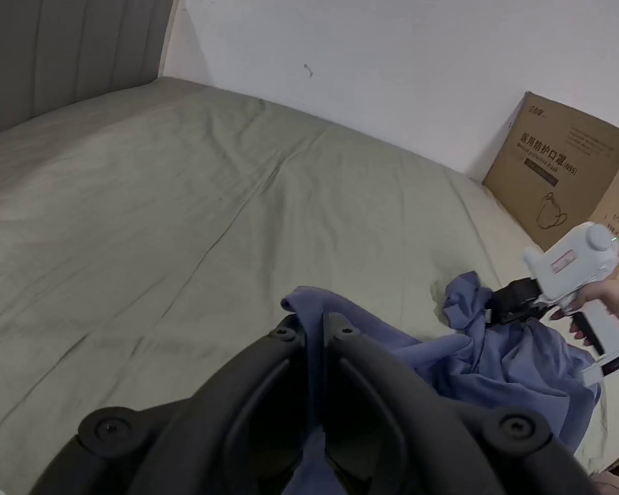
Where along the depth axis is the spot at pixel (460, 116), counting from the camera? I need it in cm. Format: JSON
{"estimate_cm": 98.2}
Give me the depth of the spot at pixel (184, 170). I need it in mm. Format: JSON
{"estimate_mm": 428}
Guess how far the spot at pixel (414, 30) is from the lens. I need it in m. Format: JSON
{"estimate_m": 0.781}
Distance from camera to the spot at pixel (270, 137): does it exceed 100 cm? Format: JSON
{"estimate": false}
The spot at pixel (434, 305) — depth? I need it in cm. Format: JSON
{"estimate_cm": 37.3}
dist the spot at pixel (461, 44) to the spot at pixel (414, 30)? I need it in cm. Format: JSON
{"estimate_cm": 20.9}
